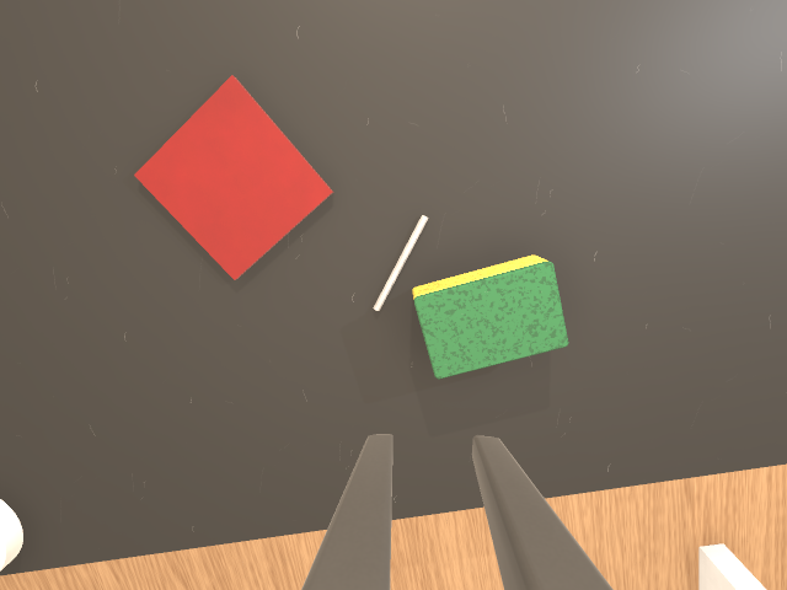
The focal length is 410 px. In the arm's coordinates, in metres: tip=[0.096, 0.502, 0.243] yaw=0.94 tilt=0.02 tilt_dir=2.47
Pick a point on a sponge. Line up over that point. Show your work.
Sponge: at (491, 316)
Where the gripper would land: (409, 279)
Error right in the picture ≈ 0.057 m
Error up in the picture ≈ -0.018 m
Picture right, in the arm's axes = (cos(yaw), sin(yaw)) = (cos(0.94), sin(0.94)) = (0.590, 0.808)
Picture up, in the arm's axes = (-sin(yaw), cos(yaw)) = (-0.808, 0.590)
Move = error right × picture right + error up × picture up = 0.057 × (0.590, 0.808) + (-0.018) × (-0.808, 0.590) = (0.048, 0.035) m
New position = tip + move = (0.096, 0.502) + (0.048, 0.035) = (0.144, 0.537) m
Length of the move = √(0.048² + 0.035²) = 0.059 m
Lined up before the move (within 0.02 m)? 0.059 ≥ 0.02, so no
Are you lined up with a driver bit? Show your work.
Driver bit: at (401, 262)
Where the gripper would land: (409, 279)
Error right in the picture ≈ -0.006 m
Error up in the picture ≈ 0.013 m
Picture right, in the arm's axes = (cos(yaw), sin(yaw)) = (cos(0.94), sin(0.94)) = (0.590, 0.808)
Picture up, in the arm's axes = (-sin(yaw), cos(yaw)) = (-0.808, 0.590)
Move = error right × picture right + error up × picture up = -0.006 × (0.590, 0.808) + 0.013 × (-0.808, 0.590) = (-0.014, 0.003) m
New position = tip + move = (0.096, 0.502) + (-0.014, 0.003) = (0.082, 0.505) m
Length of the move = √((-0.014)² + 0.003²) = 0.014 m
Lined up (within 0.02 m)? 0.014 < 0.02, so yes
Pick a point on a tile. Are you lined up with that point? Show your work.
Tile: at (234, 180)
Where the gripper would land: (409, 279)
Error right in the picture ≈ -0.127 m
Error up in the picture ≈ 0.070 m
Picture right, in the arm's axes = (cos(yaw), sin(yaw)) = (cos(0.94), sin(0.94)) = (0.590, 0.808)
Picture up, in the arm's axes = (-sin(yaw), cos(yaw)) = (-0.808, 0.590)
Move = error right × picture right + error up × picture up = -0.127 × (0.590, 0.808) + 0.070 × (-0.808, 0.590) = (-0.131, -0.061) m
New position = tip + move = (0.096, 0.502) + (-0.131, -0.061) = (-0.035, 0.441) m
Length of the move = √((-0.131)² + (-0.061)²) = 0.145 m
Lined up (within 0.02 m)? 0.145 ≥ 0.02, so no
